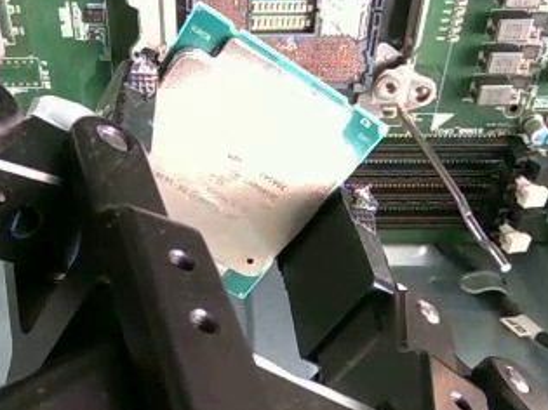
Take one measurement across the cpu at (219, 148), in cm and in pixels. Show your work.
Real span ≈ 4.2 cm
Opposite edges: (156, 106), (313, 211)
Span in the image = √((313 − 156)² + (211 − 106)²) = 189 px
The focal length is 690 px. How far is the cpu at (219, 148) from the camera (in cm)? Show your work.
Distance from the camera = focal length × real span ÷ span in the image = 690 × 4.2 ÷ 189 = 15.3 cm
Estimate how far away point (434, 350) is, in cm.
12.1
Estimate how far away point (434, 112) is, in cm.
22.9
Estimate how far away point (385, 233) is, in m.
0.265
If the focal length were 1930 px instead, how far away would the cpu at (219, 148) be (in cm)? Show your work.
Distance from the camera = focal length × real span ÷ span in the image = 1930 × 4.2 ÷ 189 = 42.9 cm
